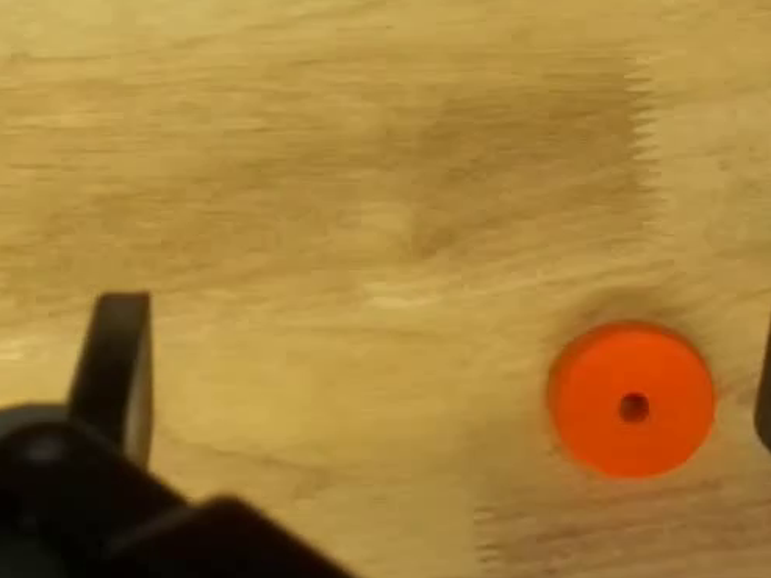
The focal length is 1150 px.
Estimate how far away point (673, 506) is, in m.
0.279
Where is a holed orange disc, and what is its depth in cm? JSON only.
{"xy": [629, 378], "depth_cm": 26.7}
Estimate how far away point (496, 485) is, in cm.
28.3
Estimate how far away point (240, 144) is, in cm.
27.8
